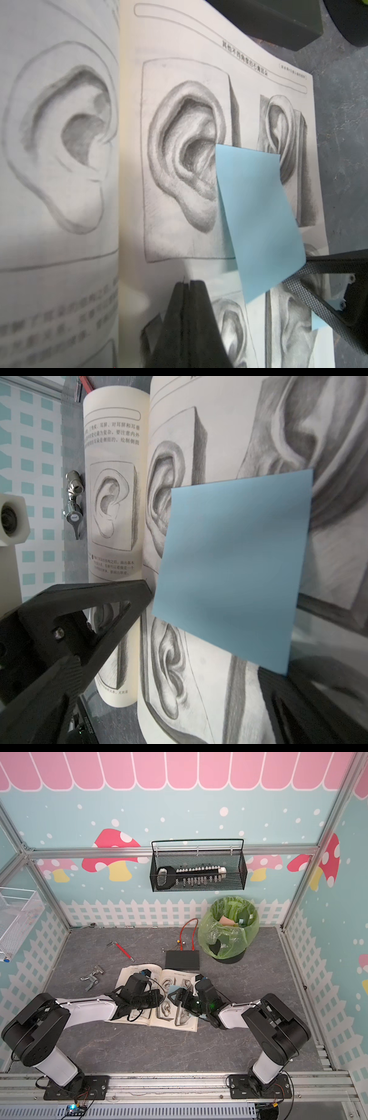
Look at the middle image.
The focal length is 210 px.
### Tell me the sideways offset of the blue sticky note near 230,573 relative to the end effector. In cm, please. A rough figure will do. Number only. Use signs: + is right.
3

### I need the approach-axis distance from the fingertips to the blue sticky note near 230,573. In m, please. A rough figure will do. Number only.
0.03

